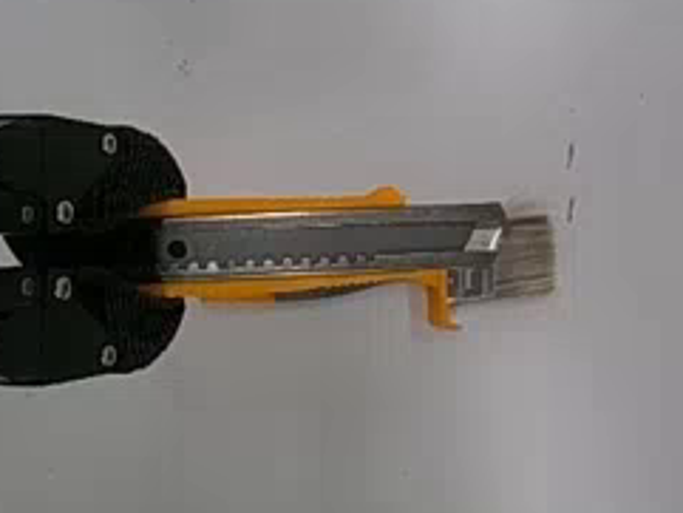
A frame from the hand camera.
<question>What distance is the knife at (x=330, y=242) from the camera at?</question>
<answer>~7.1 in</answer>
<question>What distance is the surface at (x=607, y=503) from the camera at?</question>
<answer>~17.6 in</answer>
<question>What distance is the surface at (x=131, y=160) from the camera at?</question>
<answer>~6.6 in</answer>
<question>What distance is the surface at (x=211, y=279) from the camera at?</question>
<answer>~7.1 in</answer>
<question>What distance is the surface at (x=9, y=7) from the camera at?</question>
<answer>~11.3 in</answer>
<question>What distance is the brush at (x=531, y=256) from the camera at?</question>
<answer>~15.2 in</answer>
